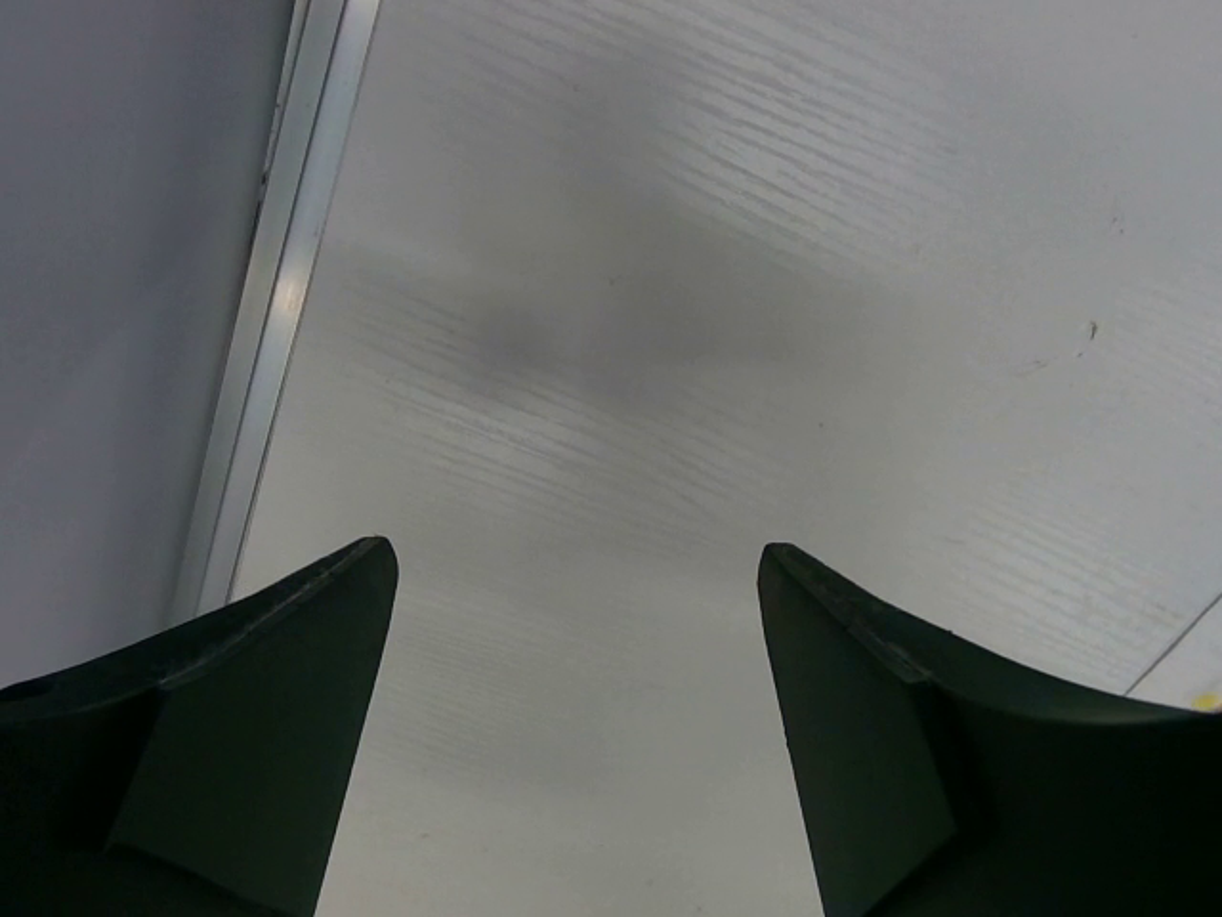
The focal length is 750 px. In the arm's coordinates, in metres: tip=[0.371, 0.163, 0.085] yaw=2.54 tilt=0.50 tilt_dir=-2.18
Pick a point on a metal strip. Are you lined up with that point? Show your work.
Metal strip: pixel (260, 367)
Where the gripper would land: (582, 445)
Gap right in the picture: about -0.092 m
Gap up in the picture: about 0.019 m
Picture right, in the arm's axes = (cos(yaw), sin(yaw)) = (cos(2.54), sin(2.54)) = (-0.824, 0.566)
Picture up, in the arm's axes = (-sin(yaw), cos(yaw)) = (-0.566, -0.824)
Move = gap right * picture right + gap up * picture up = -0.092 * (-0.824, 0.566) + 0.019 * (-0.566, -0.824) = (0.065, -0.068) m
New position = tip + move = (0.371, 0.163) + (0.065, -0.068) = (0.436, 0.095) m
Length of the move = sqrt(0.065^2 + (-0.068)^2) = 0.094 m
Lined up (within 0.02 m)? 0.094 >= 0.02, so no
